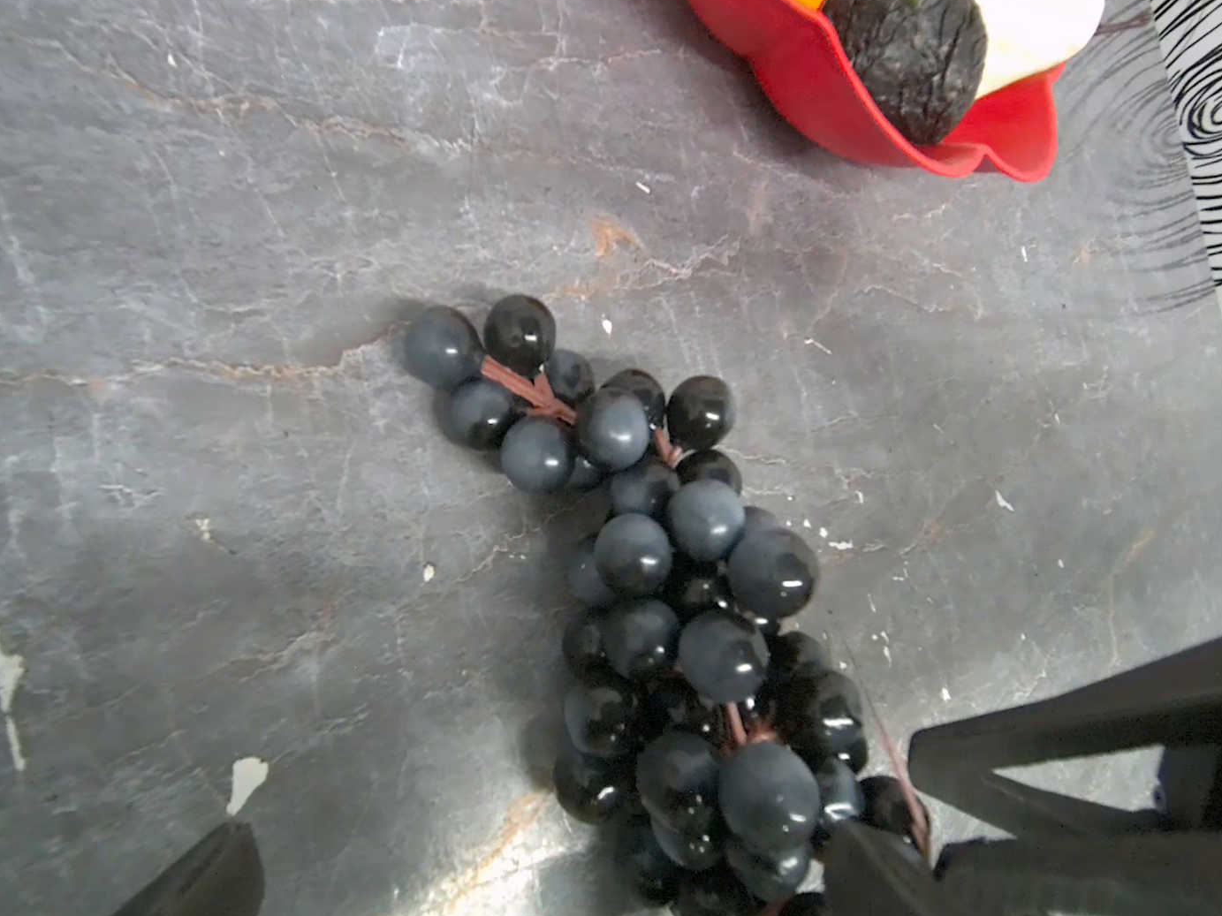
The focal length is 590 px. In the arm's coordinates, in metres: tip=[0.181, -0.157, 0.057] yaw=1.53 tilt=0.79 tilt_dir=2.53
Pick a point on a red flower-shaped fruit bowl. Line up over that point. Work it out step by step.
Red flower-shaped fruit bowl: at (770, 29)
Going straight down, the gripper lands at: (429, 778)
Error right in the picture: about 0.093 m
Error up in the picture: about 0.206 m
Picture right, in the arm's axes = (cos(yaw), sin(yaw)) = (cos(1.53), sin(1.53)) = (0.041, 0.999)
Picture up, in the arm's axes = (-sin(yaw), cos(yaw)) = (-0.999, 0.041)
Move = error right * picture right + error up * picture up = 0.093 * (0.041, 0.999) + 0.206 * (-0.999, 0.041) = (-0.202, 0.101) m
Goal = tip + move = (0.181, -0.157) + (-0.202, 0.101) = (-0.021, -0.056) m
Distance to move = sqrt((-0.202)^2 + 0.101^2) = 0.226 m
Lined up already (within 0.02 m)? 0.226 >= 0.02, so no
